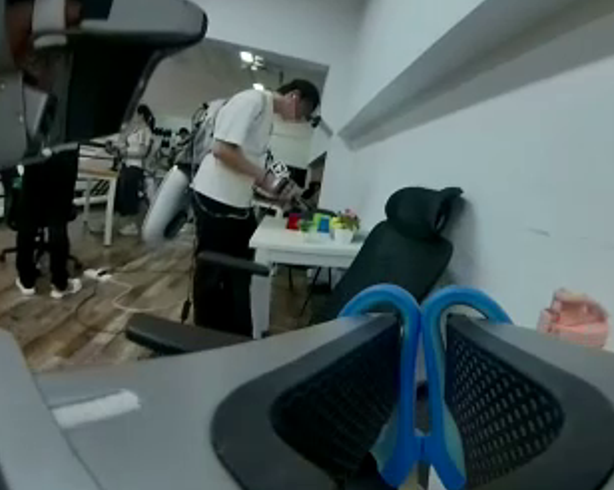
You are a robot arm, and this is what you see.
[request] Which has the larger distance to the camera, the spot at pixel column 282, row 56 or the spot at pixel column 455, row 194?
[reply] The spot at pixel column 282, row 56 lies farther out.
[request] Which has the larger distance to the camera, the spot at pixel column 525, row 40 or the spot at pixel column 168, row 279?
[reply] The spot at pixel column 168, row 279 lies farther out.
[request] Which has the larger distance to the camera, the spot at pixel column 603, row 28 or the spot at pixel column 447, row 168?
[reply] The spot at pixel column 447, row 168 lies farther out.
